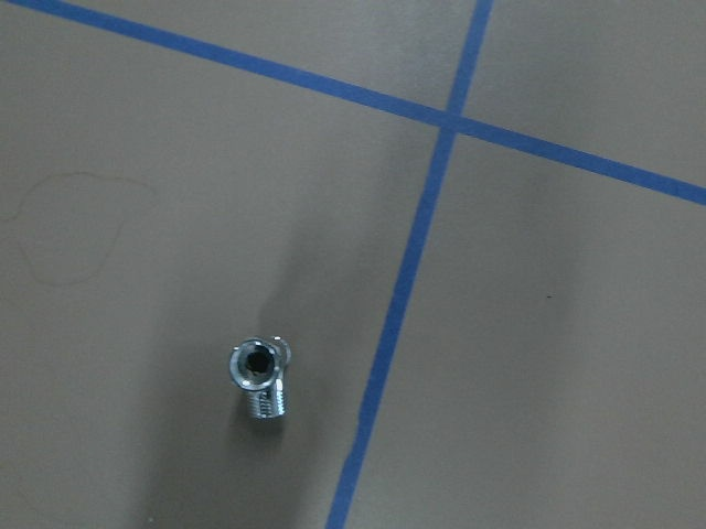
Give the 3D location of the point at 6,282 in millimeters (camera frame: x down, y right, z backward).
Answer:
(12, -204, -299)

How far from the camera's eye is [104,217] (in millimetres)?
302

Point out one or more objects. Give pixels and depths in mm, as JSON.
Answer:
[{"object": "pipe", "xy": [261, 374], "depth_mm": 246}]

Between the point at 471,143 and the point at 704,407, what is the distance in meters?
0.205

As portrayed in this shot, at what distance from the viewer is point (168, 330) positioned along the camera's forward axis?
0.973ft

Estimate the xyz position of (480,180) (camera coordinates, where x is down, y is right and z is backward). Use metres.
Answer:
(-0.049, 0.076, -0.305)

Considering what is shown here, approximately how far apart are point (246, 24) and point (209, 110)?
0.059 metres

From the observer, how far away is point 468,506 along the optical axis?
0.289 m

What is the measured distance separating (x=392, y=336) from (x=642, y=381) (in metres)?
0.148

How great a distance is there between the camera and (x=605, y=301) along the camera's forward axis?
299 mm

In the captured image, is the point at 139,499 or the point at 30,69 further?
the point at 30,69

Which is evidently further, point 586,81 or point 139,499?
point 586,81

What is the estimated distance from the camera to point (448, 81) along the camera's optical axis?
0.310 metres

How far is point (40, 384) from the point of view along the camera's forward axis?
29.4cm

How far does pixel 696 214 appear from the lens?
0.995 feet

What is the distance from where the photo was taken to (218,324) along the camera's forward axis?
297 millimetres

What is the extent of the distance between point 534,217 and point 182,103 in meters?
0.222
